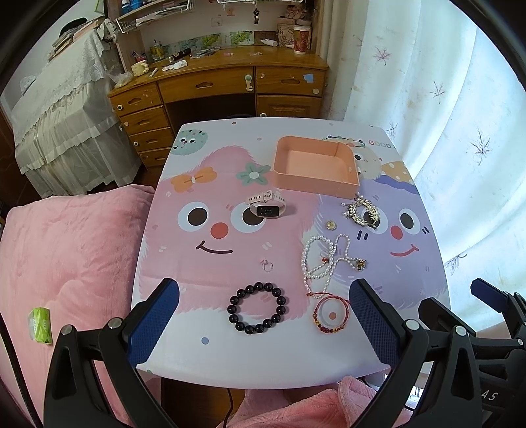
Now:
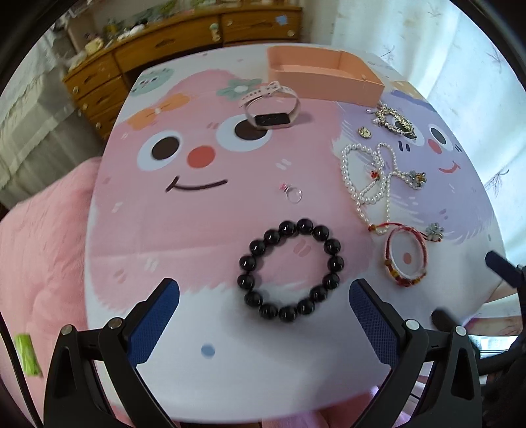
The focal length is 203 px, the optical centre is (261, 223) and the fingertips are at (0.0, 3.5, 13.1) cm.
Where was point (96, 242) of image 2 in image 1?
[145, 267]
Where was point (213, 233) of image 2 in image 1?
[219, 280]
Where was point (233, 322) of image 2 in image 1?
[221, 328]
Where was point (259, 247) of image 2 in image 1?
[241, 293]
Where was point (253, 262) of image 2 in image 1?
[237, 300]
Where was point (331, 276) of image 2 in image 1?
[276, 315]
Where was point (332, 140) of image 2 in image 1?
[303, 231]
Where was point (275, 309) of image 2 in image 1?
[243, 326]
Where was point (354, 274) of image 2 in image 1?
[291, 317]
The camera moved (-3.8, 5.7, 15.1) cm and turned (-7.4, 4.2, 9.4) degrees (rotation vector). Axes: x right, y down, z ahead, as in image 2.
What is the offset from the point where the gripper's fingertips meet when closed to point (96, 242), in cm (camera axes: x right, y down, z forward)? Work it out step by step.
Same point in image 1: (145, 267)
Lens distortion: too large to triangulate
Estimated depth ~ 18.3 cm
Right of the camera ~ -19.8 cm
Down from the camera ~ 2.2 cm
Offset = (right, down, depth) - fingertips = (-19.8, 2.2, 18.3) - (0.0, 3.5, 13.1) = (-19.8, -1.3, 5.2) cm
Would the fingertips close on that exact spot? no
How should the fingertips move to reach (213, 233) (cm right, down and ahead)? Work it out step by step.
Same point in image 1: (219, 280)
Lens distortion: too large to triangulate
Estimated depth ~ 18.5 cm
Right of the camera = (x - centre x) * depth / focal length = (213 - 261) * 18.5 / 203 = -4.4 cm
Down from the camera = (y - centre y) * depth / focal length = (233 - 223) * 18.5 / 203 = 0.9 cm
Offset = (right, down, depth) - fingertips = (-4.4, 0.9, 18.5) - (0.0, 3.5, 13.1) = (-4.4, -2.6, 5.4) cm
Would the fingertips close on that exact spot? no
